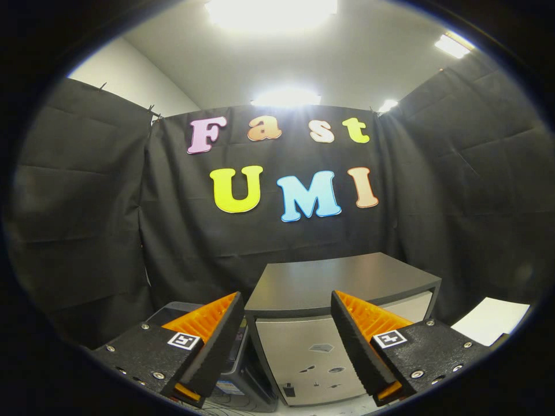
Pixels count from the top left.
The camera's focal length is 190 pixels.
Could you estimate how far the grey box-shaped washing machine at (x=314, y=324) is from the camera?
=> About 10 in.
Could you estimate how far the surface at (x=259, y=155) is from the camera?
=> About 46 in.
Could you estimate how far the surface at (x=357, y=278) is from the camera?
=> About 14 in.
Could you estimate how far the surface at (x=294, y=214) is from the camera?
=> About 42 in.
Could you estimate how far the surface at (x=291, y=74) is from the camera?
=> About 74 in.
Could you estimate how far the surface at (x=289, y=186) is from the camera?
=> About 43 in.
